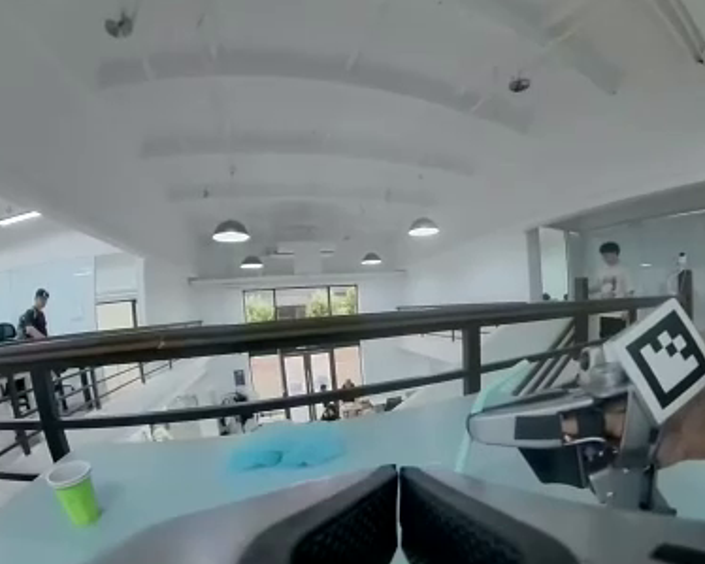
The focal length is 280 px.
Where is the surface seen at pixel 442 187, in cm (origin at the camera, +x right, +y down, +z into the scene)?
(193.0, -214.0, 609.3)

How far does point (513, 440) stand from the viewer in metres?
0.175

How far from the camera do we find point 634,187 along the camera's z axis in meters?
2.541

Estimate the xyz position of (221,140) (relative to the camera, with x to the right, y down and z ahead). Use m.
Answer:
(-2.082, -2.248, 4.287)

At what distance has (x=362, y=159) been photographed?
5141 mm

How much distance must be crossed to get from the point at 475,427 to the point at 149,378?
242.07 inches

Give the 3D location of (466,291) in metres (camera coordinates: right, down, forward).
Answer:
(2.508, 0.168, 5.988)

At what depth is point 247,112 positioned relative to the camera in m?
3.811

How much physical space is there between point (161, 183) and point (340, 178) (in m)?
3.403

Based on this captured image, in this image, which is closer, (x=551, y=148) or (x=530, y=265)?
(x=551, y=148)

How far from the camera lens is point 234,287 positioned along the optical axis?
692.4cm

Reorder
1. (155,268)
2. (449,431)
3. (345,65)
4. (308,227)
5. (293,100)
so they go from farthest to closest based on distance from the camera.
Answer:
(308,227) > (155,268) > (293,100) > (345,65) > (449,431)

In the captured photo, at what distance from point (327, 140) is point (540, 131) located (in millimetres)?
3433

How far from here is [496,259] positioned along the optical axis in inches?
200.32

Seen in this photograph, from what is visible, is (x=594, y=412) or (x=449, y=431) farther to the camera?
(x=449, y=431)

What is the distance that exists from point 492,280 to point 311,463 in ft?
18.193

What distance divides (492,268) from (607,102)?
342.9 cm

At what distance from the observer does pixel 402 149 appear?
4949mm

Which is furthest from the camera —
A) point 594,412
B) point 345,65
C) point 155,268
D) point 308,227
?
point 308,227

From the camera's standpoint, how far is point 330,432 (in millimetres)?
556

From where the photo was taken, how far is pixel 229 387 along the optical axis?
29.096 feet

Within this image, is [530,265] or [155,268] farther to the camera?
[155,268]

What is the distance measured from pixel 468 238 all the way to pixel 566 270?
6.941 ft
